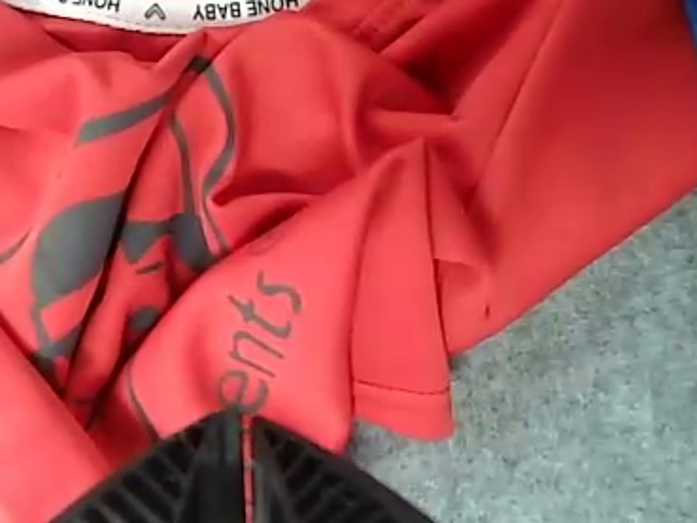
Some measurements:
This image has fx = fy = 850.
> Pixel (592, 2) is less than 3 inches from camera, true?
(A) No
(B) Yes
(A) No
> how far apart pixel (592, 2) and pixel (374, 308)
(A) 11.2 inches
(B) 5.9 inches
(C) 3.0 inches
(C) 3.0 inches
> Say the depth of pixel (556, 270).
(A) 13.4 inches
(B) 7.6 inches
(B) 7.6 inches
